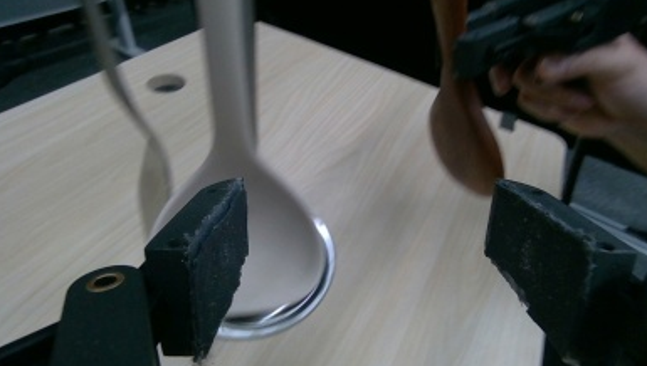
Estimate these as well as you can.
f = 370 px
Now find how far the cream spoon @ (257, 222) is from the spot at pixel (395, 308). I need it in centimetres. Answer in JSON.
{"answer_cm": 17.0}

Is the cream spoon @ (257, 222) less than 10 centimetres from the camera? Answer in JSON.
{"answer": false}

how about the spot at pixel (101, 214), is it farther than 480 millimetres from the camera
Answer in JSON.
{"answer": false}

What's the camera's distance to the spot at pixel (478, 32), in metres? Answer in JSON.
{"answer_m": 0.192}

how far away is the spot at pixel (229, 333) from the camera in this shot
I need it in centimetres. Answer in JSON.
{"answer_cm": 28.0}

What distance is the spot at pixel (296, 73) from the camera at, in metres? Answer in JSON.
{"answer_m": 0.556}

